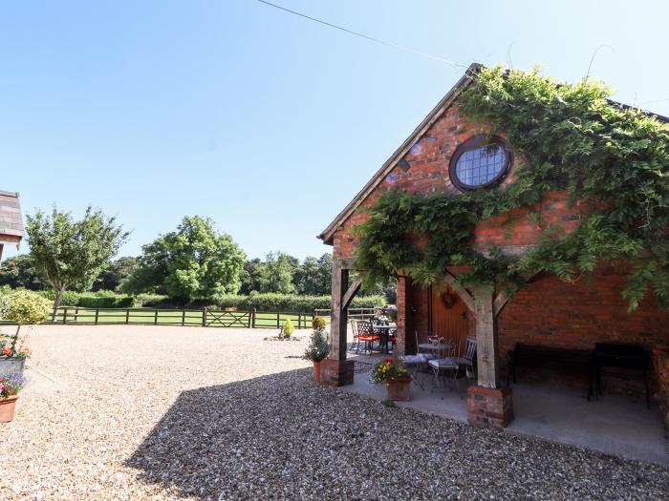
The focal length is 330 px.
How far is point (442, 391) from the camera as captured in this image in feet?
21.5

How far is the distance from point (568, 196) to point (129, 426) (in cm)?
711

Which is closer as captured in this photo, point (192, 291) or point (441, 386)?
point (441, 386)

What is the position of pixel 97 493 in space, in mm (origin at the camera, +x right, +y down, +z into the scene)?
(-2321, 2381, 3188)

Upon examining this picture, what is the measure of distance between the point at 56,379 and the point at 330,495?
24.7 feet

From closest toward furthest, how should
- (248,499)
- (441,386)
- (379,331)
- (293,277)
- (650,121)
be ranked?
(248,499) < (650,121) < (441,386) < (379,331) < (293,277)

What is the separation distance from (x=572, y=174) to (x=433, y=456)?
4.05 metres

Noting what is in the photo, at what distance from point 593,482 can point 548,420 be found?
65.7 inches

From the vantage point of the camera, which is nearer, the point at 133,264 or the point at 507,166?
the point at 507,166

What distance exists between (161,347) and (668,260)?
529 inches

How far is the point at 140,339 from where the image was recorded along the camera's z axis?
45.6 ft

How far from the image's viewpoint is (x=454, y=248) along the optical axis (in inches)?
203

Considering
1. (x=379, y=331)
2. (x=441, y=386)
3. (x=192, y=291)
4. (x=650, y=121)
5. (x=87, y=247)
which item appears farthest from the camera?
(x=192, y=291)

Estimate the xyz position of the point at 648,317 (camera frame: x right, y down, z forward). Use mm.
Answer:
(5973, 1273, 6207)

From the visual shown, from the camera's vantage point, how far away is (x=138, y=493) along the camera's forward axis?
319 cm

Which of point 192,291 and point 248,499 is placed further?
point 192,291

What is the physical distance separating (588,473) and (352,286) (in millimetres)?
4285

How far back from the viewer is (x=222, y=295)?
3628cm

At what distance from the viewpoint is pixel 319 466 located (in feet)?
12.4

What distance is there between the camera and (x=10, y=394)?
5000 millimetres

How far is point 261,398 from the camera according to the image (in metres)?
6.26

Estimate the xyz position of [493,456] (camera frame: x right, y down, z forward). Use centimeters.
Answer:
(194, 252, 398)

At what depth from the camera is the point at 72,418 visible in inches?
202
